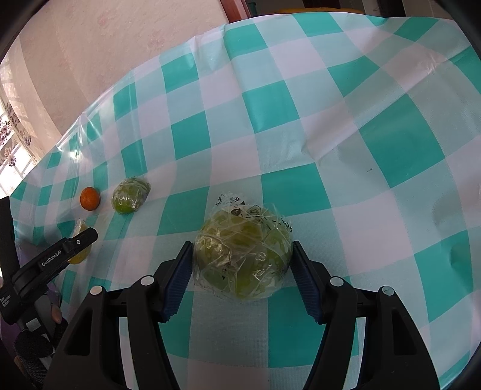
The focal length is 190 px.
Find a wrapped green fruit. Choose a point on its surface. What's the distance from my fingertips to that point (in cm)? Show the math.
Where the fingertips would meet: pixel (243, 250), depth ≈ 12.9 cm
Wrapped green fruit: pixel (243, 254), depth ≈ 8.7 cm
Forward = object depth - fingertip depth = 8.7 - 12.9 = -4.2 cm
Right of the fingertips ≈ -0.1 cm
Down from the fingertips ≈ -1.0 cm
Total distance = √(forward² + right² + down²) = √((-4.2)² + (-0.1)² + (-1.0)²) = 4.3 cm
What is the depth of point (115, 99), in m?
0.245
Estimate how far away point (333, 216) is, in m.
0.133
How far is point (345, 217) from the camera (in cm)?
12.8
